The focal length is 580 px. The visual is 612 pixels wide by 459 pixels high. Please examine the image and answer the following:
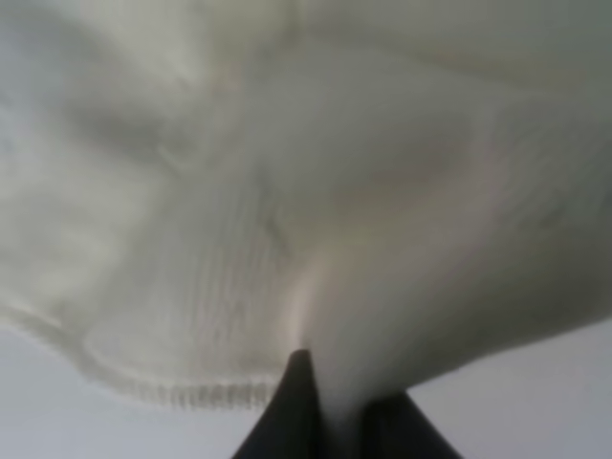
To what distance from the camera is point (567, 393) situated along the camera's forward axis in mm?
162

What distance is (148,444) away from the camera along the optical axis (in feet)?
0.555

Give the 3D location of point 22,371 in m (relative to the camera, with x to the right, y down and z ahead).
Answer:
(-0.081, 0.041, 0.168)

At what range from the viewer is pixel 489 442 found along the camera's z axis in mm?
164

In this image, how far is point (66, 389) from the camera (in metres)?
0.168

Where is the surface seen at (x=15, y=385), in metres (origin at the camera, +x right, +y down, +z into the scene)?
(-0.083, 0.045, 0.168)

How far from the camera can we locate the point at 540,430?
16.3 centimetres

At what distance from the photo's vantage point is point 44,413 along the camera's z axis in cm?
16.9

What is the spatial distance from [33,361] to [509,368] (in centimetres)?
13.4

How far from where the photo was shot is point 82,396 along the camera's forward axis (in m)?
0.168

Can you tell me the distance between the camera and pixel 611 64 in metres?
0.149

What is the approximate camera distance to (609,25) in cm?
14.8

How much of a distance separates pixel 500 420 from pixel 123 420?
107 mm

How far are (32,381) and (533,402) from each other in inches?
5.56

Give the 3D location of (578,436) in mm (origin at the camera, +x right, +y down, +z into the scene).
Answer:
(75, 58, 162)
